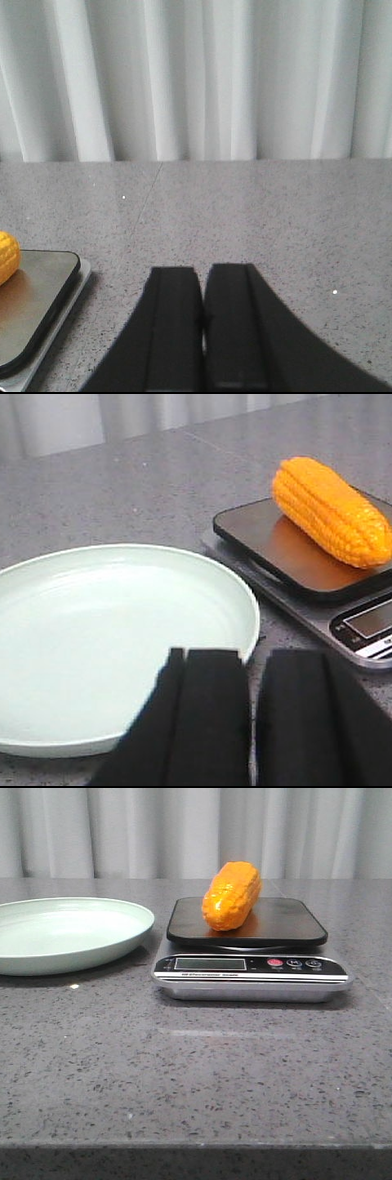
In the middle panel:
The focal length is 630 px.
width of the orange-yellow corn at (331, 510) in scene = 4.7 cm
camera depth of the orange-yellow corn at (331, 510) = 43.2 cm
